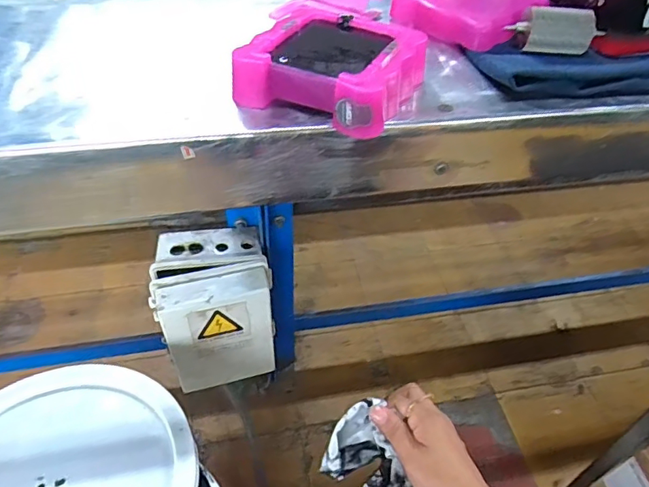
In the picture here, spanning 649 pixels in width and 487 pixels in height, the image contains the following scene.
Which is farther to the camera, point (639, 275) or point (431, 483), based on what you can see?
point (639, 275)

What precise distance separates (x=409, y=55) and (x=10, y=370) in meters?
0.951

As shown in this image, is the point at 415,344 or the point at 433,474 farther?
the point at 415,344

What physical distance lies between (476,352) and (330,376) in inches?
12.09

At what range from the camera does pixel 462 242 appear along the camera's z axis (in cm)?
130.3

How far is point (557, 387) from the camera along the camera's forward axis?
1.036 m

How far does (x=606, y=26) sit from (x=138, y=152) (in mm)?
376

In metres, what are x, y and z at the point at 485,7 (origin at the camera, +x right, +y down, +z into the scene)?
(0.137, -0.201, 0.424)

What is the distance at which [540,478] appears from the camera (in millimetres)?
917

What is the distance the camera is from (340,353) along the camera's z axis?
1.091 m

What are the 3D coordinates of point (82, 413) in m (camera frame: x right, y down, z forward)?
(-0.286, 0.200, 0.607)

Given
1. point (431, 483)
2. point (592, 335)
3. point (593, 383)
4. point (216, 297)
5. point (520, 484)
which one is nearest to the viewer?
point (431, 483)

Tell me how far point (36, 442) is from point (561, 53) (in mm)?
668

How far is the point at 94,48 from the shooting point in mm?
408

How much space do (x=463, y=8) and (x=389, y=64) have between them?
152mm

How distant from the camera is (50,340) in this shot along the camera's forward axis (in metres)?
1.065

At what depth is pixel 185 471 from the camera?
556 mm

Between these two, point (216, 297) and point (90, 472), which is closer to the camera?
point (90, 472)

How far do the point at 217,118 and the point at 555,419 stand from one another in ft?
3.033

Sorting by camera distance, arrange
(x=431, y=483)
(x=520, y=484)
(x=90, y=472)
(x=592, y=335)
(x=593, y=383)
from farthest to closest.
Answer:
(x=592, y=335) > (x=593, y=383) > (x=520, y=484) > (x=90, y=472) > (x=431, y=483)

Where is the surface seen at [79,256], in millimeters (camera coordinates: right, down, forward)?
(-603, 32, 1256)

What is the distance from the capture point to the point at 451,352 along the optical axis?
1.049m

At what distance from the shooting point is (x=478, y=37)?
16.18 inches
